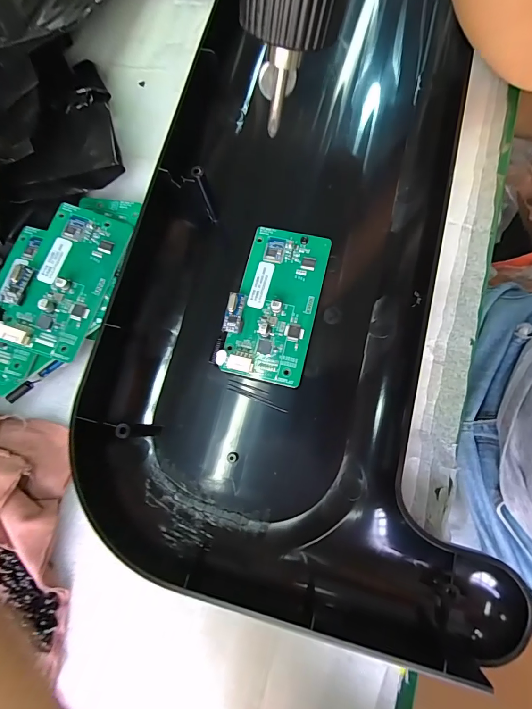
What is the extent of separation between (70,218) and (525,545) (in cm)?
46.2

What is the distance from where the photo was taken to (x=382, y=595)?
17.9 cm

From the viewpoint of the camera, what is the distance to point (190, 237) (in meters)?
0.260

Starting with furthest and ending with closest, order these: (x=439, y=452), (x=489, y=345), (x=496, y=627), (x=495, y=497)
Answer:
(x=489, y=345) → (x=495, y=497) → (x=439, y=452) → (x=496, y=627)

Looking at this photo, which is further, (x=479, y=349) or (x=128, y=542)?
(x=479, y=349)

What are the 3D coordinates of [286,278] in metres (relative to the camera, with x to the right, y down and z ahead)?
(0.013, -0.046, 0.222)

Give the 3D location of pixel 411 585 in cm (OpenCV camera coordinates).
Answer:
(7.1, 11.2, 18.4)

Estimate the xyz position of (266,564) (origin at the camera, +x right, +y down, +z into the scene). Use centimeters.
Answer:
(0.0, 10.3, 18.4)

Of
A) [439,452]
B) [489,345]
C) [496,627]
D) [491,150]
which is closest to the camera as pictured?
[496,627]

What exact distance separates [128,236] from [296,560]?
0.211m

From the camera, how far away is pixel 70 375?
227 mm

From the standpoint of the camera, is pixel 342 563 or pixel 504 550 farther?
pixel 504 550

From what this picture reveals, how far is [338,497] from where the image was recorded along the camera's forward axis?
0.657 feet

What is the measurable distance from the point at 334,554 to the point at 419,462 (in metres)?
0.066

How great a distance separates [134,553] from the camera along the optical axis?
0.554 ft

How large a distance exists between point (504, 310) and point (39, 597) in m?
0.479

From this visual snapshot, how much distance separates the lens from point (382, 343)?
21.6cm

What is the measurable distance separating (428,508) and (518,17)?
244 mm

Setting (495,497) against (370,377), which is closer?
(370,377)

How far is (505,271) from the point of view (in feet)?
2.810

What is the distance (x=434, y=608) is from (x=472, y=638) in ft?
0.058

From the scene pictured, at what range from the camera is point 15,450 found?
0.216m

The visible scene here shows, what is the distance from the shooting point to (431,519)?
0.674 ft
